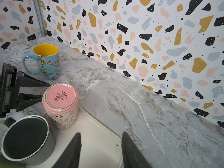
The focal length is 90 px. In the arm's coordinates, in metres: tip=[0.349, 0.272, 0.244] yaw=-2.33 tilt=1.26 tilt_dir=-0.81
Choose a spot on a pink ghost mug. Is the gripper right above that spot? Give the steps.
Pink ghost mug: pixel (61, 101)
Spot straight below the gripper: (86, 166)
Offset right in the picture ≈ -0.079 m
Offset up in the picture ≈ 0.103 m
Picture right, in the arm's axes = (cos(yaw), sin(yaw)) = (cos(-2.33), sin(-2.33)) = (-0.688, -0.725)
Picture up, in the arm's axes = (-sin(yaw), cos(yaw)) = (0.725, -0.688)
Move = offset right · picture right + offset up · picture up = -0.079 · (-0.688, -0.725) + 0.103 · (0.725, -0.688) = (0.129, -0.014) m
Target = tip + move = (0.349, 0.272) + (0.129, -0.014) = (0.478, 0.258) m
Distance to move = √(0.129² + (-0.014)²) = 0.130 m
Lined up (within 0.02 m)? 0.130 ≥ 0.02, so no
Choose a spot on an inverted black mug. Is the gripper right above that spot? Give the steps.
Inverted black mug: pixel (26, 135)
Spot straight below the gripper: (86, 166)
Offset right in the picture ≈ -0.132 m
Offset up in the picture ≈ 0.036 m
Picture right, in the arm's axes = (cos(yaw), sin(yaw)) = (cos(-2.33), sin(-2.33)) = (-0.688, -0.725)
Picture up, in the arm's axes = (-sin(yaw), cos(yaw)) = (0.725, -0.688)
Move = offset right · picture right + offset up · picture up = -0.132 · (-0.688, -0.725) + 0.036 · (0.725, -0.688) = (0.117, 0.071) m
Target = tip + move = (0.349, 0.272) + (0.117, 0.071) = (0.466, 0.343) m
Distance to move = √(0.117² + 0.071²) = 0.137 m
Lined up (within 0.02 m)? 0.137 ≥ 0.02, so no
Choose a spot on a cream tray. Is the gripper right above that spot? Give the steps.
Cream tray: pixel (100, 127)
Spot straight below the gripper: (86, 166)
Offset right in the picture ≈ 0.038 m
Offset up in the picture ≈ 0.095 m
Picture right, in the arm's axes = (cos(yaw), sin(yaw)) = (cos(-2.33), sin(-2.33)) = (-0.688, -0.725)
Picture up, in the arm's axes = (-sin(yaw), cos(yaw)) = (0.725, -0.688)
Move = offset right · picture right + offset up · picture up = 0.038 · (-0.688, -0.725) + 0.095 · (0.725, -0.688) = (0.043, -0.093) m
Target = tip + move = (0.349, 0.272) + (0.043, -0.093) = (0.392, 0.179) m
Distance to move = √(0.043² + (-0.093)²) = 0.102 m
Lined up (within 0.02 m)? 0.102 ≥ 0.02, so no
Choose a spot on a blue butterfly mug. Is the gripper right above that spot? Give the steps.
Blue butterfly mug: pixel (47, 64)
Spot straight below the gripper: (86, 166)
Offset right in the picture ≈ -0.175 m
Offset up in the picture ≈ 0.264 m
Picture right, in the arm's axes = (cos(yaw), sin(yaw)) = (cos(-2.33), sin(-2.33)) = (-0.688, -0.725)
Picture up, in the arm's axes = (-sin(yaw), cos(yaw)) = (0.725, -0.688)
Move = offset right · picture right + offset up · picture up = -0.175 · (-0.688, -0.725) + 0.264 · (0.725, -0.688) = (0.312, -0.055) m
Target = tip + move = (0.349, 0.272) + (0.312, -0.055) = (0.661, 0.217) m
Distance to move = √(0.312² + (-0.055)²) = 0.317 m
Lined up (within 0.02 m)? 0.317 ≥ 0.02, so no
